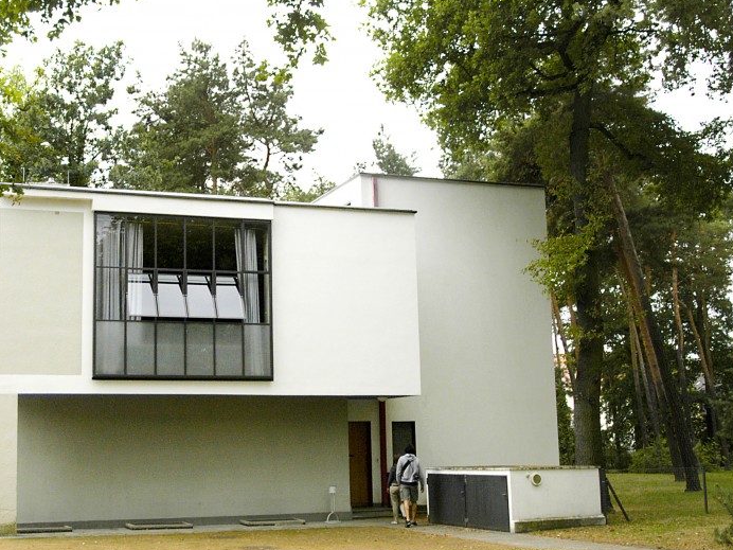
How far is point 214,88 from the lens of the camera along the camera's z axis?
4075 cm

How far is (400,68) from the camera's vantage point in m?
26.1

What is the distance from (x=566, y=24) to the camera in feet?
81.9

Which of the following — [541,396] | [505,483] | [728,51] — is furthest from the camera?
[541,396]

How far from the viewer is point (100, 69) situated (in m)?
40.6

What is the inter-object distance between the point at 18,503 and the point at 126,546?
4.41m

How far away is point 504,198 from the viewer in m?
27.8

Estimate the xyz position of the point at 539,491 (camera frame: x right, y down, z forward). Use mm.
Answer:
(3320, 4172, 19390)

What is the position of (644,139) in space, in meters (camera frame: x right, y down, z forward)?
(7.42, -3.64, 27.30)

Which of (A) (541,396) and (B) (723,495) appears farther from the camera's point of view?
(A) (541,396)

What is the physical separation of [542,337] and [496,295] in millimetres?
1780

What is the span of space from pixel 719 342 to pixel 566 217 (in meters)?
29.1

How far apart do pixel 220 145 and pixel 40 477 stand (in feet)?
71.0

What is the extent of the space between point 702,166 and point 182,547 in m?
17.6

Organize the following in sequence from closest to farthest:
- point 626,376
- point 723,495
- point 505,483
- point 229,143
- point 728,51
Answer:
point 723,495, point 505,483, point 728,51, point 229,143, point 626,376

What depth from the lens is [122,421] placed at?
21.9 m

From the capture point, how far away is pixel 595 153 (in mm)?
31860

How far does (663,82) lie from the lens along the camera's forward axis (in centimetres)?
2361

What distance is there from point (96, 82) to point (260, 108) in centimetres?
692

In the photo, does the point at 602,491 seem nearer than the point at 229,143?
Yes

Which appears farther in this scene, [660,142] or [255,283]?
[660,142]

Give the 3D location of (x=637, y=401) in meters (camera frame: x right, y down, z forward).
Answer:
(14.75, 6.92, 55.58)

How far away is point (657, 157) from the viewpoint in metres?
27.5
